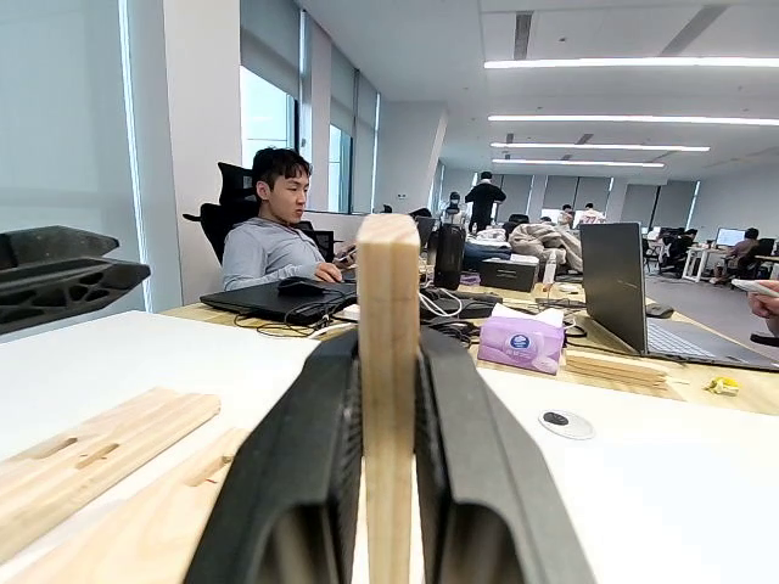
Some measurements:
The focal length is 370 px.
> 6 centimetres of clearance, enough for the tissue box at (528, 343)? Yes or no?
No
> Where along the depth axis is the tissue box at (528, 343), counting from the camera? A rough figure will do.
57 centimetres
